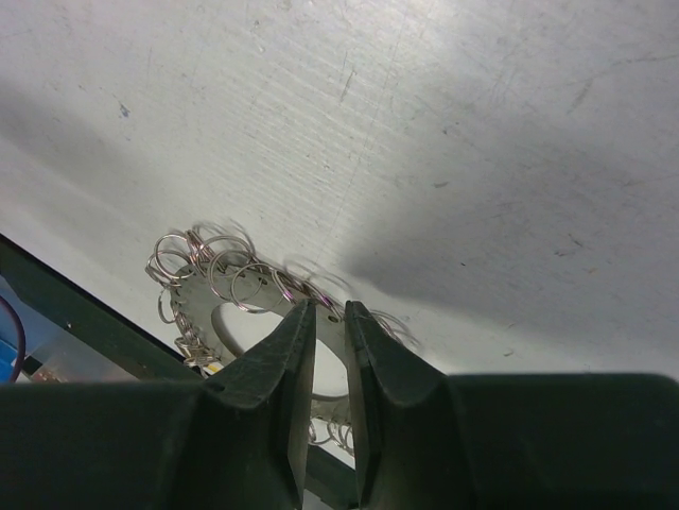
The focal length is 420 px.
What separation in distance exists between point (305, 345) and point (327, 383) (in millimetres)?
136

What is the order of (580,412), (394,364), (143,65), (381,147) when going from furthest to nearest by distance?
(143,65) > (381,147) > (394,364) > (580,412)

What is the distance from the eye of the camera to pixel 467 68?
0.09 metres

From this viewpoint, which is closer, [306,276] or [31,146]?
[306,276]

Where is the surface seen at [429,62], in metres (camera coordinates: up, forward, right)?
(0.043, 0.094, 0.021)

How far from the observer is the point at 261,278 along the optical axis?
181 millimetres

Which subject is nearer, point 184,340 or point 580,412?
point 580,412

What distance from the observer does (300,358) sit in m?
0.10

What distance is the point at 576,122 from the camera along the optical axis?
8.8cm

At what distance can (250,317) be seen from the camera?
0.22 meters

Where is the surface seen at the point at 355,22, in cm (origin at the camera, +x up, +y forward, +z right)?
(5.3, 9.5, 0.4)

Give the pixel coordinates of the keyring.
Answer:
(197, 304)

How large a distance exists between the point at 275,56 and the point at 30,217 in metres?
0.26

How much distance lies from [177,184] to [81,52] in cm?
5.5

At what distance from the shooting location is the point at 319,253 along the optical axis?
0.16m

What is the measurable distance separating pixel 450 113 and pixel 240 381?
0.249 ft

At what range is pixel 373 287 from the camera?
0.16m

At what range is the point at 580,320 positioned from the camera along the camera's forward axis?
4.83 inches
